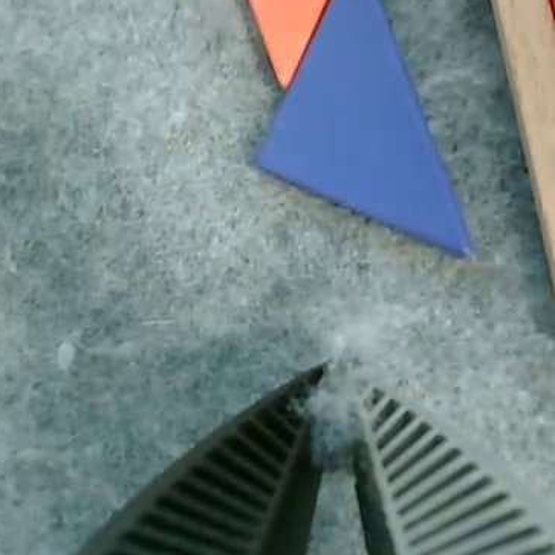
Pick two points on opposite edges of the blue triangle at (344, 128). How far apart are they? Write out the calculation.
Actual size ≈ 3.3 cm
Opposite edges: (257, 161), (417, 101)
Apparent size = √((417 − 257)² + (161 − 101)²) = 171 px
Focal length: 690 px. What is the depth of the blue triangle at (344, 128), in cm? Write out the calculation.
Distance = focal length × actual size ÷ apparent size = 690 × 3.3 ÷ 171 = 13.3 cm
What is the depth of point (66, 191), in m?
0.160
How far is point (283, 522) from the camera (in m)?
0.102
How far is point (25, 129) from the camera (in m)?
0.164
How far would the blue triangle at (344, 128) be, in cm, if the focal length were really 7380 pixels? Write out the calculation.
Distance = focal length × actual size ÷ apparent size = 7380 × 3.3 ÷ 171 = 142.4 cm
